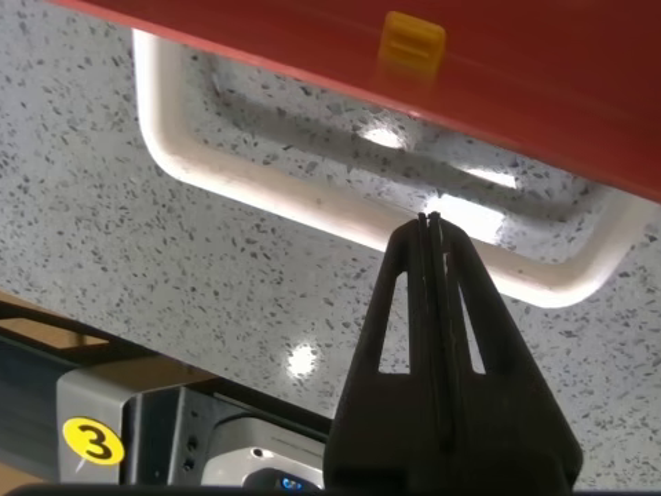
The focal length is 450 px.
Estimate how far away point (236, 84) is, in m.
0.162
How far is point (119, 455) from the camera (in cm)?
33.9
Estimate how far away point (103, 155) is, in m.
0.189
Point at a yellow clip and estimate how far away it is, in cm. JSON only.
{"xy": [412, 42], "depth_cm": 10.7}
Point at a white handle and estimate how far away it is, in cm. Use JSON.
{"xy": [552, 284], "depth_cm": 14.1}
